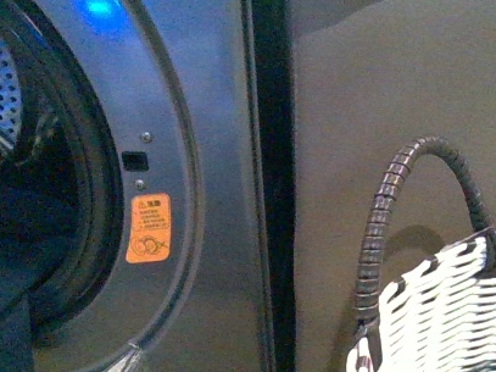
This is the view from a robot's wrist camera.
**Question:** which way does the dark handle need to move to get to the washing machine seen at (83,77)? left or right?
**Answer:** left

**Question:** Is the orange sticker over 7 cm wide? (yes/no)
**Answer:** no

**Question:** Locate the dark handle first; is the orange sticker on its left or right side in the image?
**Answer:** left

